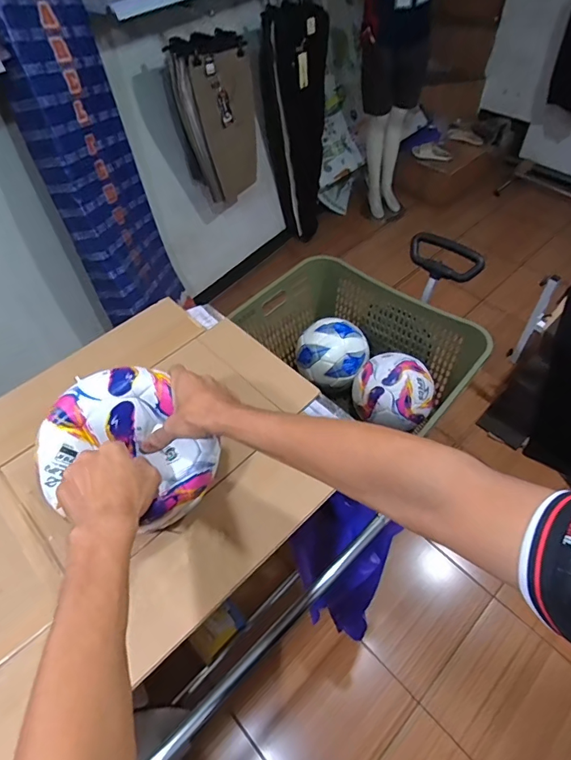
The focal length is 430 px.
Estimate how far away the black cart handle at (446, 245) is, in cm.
119.3
